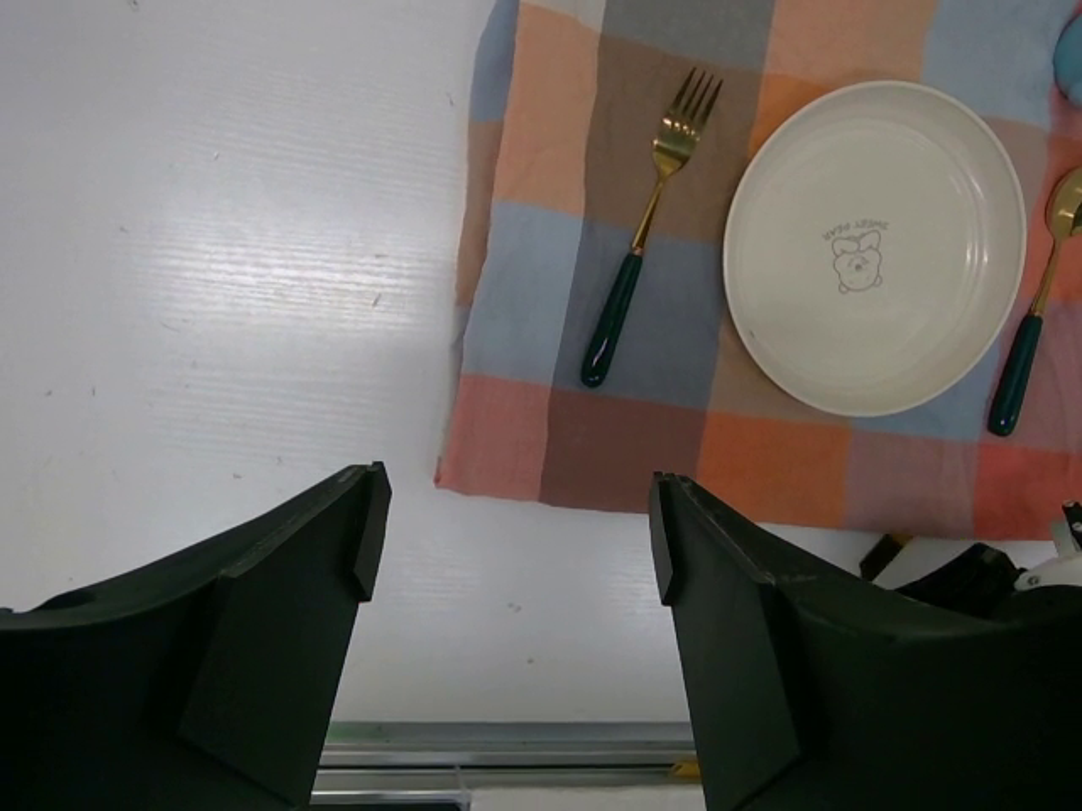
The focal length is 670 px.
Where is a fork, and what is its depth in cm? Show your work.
Location: (688, 110)
Endpoints: (582, 379), (704, 71)
Span in the image = sqrt((704 - 582)^2 + (379 - 71)^2) = 331 px
Real span: about 19.2 cm
Depth = focal length * real span / span in the image = 670 * 19.2 / 331 = 38.9 cm
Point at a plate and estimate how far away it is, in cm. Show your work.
Location: (876, 223)
Endpoints: (874, 81), (874, 414)
Span in the image = 414 - 81 = 333 px
Real span: about 20.0 cm
Depth = focal length * real span / span in the image = 670 * 20.0 / 333 = 40.2 cm
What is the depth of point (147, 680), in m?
0.067
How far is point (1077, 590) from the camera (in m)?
0.279
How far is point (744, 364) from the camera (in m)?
0.422
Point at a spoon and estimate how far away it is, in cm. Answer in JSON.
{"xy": [1065, 203], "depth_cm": 42.9}
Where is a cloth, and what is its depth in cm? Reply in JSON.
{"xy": [580, 76], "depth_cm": 36.8}
